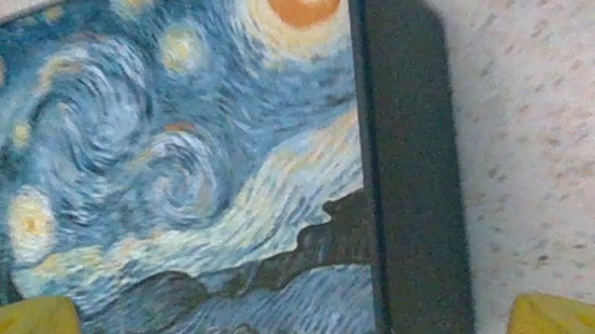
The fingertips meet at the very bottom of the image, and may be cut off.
how much do i slide the jaws over and up or down so they're lined up on the box near [201, 147]
Use a full sentence.
Answer: In the plane perpendicular to the gripper's axis, the tool must move to align with the box near [201, 147] by 0.022 meters left and 0.001 meters up.
If the hand keeps moving straight where it points, how far until the fingertips are level with the box near [201, 147]? Use a full sentence.
Answer: In the pointing direction, the distance still to close between the jaws and the box near [201, 147] is 0.055 meters.
